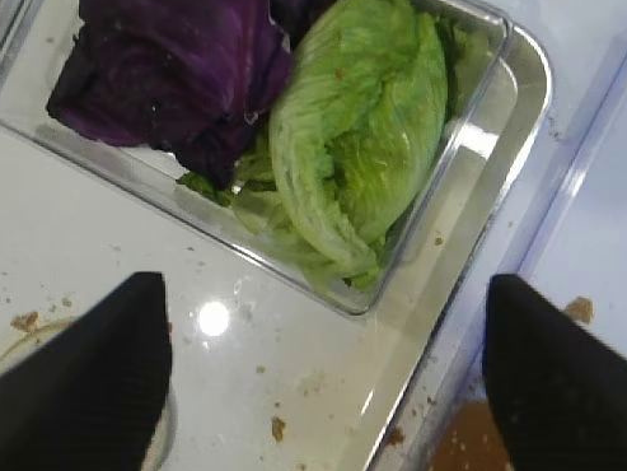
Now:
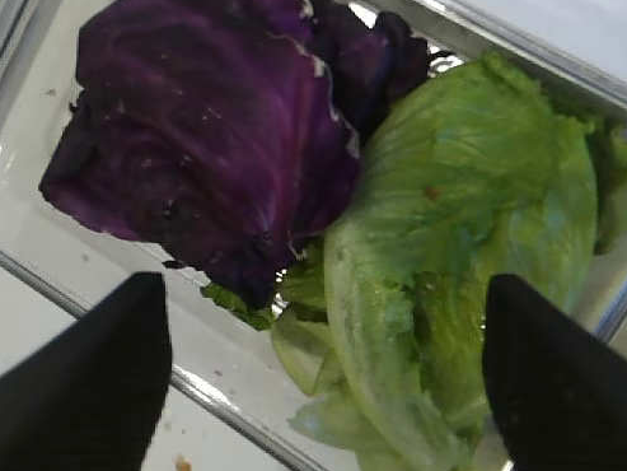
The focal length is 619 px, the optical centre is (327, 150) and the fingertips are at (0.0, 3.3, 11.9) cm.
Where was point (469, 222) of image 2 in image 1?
[365, 91]
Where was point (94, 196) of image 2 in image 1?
[90, 114]
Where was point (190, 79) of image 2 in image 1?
[169, 1]
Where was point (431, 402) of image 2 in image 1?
[348, 222]
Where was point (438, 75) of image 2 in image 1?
out of view
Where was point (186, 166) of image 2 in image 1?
[168, 65]
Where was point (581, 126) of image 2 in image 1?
[432, 18]
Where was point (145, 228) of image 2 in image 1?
[137, 121]
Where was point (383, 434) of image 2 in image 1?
[316, 247]
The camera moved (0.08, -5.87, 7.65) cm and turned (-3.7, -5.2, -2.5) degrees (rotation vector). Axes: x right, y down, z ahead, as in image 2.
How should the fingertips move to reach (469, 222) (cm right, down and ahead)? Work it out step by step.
Same point in image 1: (365, 91)
Lens distortion: small
Without the rotation = (365, 91) rotated by (3.7, 5.2, 2.5) degrees = (426, 53)
Shift in y = 53 - 222 = -169 px
Pixels from centre = 53 - 150 = -97 px
Depth = (focal length * move down - pixels from centre * move ahead) / shift = (619 * (-5.87) - (-97) * 7.65) / (-169) = (-3633.53 - (-742.05)) / (-169) = -2891.48 / (-169) = 17.1 cm
Right of the camera = (x - centre x) * depth / focal length = (469 - 327) * 17.1 / 619 = 3.9 cm
Down from the camera = (y - centre y) * depth / focal length = (222 - 150) * 17.1 / 619 = 2.0 cm
From the fingertips = (right, down, depth) - fingertips = (3.9, 2.0, 17.1) - (0.0, 3.3, 11.9) = (3.9, -1.3, 5.2) cm
Between the fingers? no
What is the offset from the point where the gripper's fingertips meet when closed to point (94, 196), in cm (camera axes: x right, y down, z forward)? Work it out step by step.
Same point in image 1: (90, 114)
Lens distortion: small
Without the rotation = (90, 114) rotated by (3.7, 5.2, 2.5) degrees = (154, 66)
Shift in y = 66 - 196 = -130 px
Pixels from centre = 66 - 150 = -84 px
Depth = (focal length * move down - pixels from centre * move ahead) / shift = (619 * (-5.87) - (-84) * 7.65) / (-130) = (-3633.53 - (-642.6)) / (-130) = -2990.93 / (-130) = 23.0 cm
Right of the camera = (x - centre x) * depth / focal length = (94 - 327) * 23.0 / 619 = -8.7 cm
Down from the camera = (y - centre y) * depth / focal length = (196 - 150) * 23.0 / 619 = 1.7 cm
From the fingertips = (right, down, depth) - fingertips = (-8.7, 1.7, 23.0) - (0.0, 3.3, 11.9) = (-8.7, -1.6, 11.1) cm
Between the fingers? no
